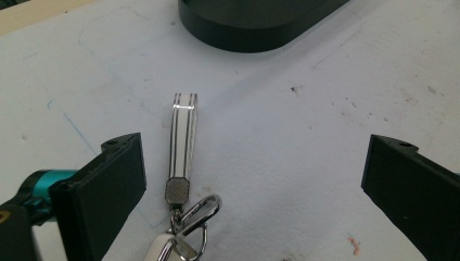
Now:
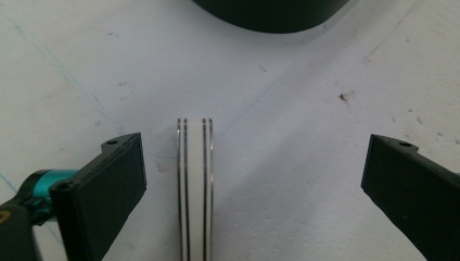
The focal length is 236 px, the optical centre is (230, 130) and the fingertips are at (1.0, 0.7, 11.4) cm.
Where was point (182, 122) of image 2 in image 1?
[177, 96]
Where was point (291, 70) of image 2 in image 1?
[256, 73]
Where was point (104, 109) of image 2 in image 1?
[134, 92]
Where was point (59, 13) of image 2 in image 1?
[115, 45]
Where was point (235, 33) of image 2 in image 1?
[219, 53]
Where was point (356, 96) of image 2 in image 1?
[303, 88]
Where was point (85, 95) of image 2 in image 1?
[123, 85]
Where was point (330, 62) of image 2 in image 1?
[285, 69]
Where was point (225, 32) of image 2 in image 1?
[211, 52]
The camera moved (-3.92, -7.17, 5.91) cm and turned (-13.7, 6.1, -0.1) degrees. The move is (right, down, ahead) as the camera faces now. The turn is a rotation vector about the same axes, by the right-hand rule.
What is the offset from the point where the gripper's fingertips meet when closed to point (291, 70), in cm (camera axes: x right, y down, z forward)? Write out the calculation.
Same point in image 1: (256, 73)
Lens distortion: small
With the camera's turn undone = (256, 73) rotated by (13.7, -6.1, 0.1) degrees = (232, 9)
Shift in y = 9 - 70 = -61 px
Pixels from centre = 9 - 130 = -121 px
Depth = (focal length × move down - pixels from centre × move ahead) / shift = (236 × (-7.17) - (-121) × 5.91) / (-61) = (-1692.12 - (-715.11)) / (-61) = -977.01 / (-61) = 16.0 cm
Right of the camera = (x - centre x) × depth / focal length = (291 - 230) × 16.0 / 236 = 4.1 cm
Down from the camera = (y - centre y) × depth / focal length = (70 - 130) × 16.0 / 236 = -4.1 cm
From the fingertips = (right, down, depth) - fingertips = (4.1, -4.1, 16.0) - (1.0, 0.7, 11.4) = (3.1, -4.8, 4.6) cm
Would the fingertips close on that exact spot? no
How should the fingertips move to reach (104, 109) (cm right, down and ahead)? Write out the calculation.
Same point in image 1: (134, 92)
Lens distortion: small
With the camera's turn undone = (134, 92) rotated by (13.7, -6.1, 0.1) degrees = (95, 26)
Shift in y = 26 - 109 = -83 px
Pixels from centre = 26 - 130 = -104 px
Depth = (focal length × move down - pixels from centre × move ahead) / shift = (236 × (-7.17) - (-104) × 5.91) / (-83) = (-1692.12 - (-614.64)) / (-83) = -1077.48 / (-83) = 13.0 cm
Right of the camera = (x - centre x) × depth / focal length = (104 - 230) × 13.0 / 236 = -6.9 cm
Down from the camera = (y - centre y) × depth / focal length = (109 - 130) × 13.0 / 236 = -1.2 cm
From the fingertips = (right, down, depth) - fingertips = (-6.9, -1.2, 13.0) - (1.0, 0.7, 11.4) = (-7.9, -1.9, 1.6) cm
Would the fingertips close on that exact spot? no
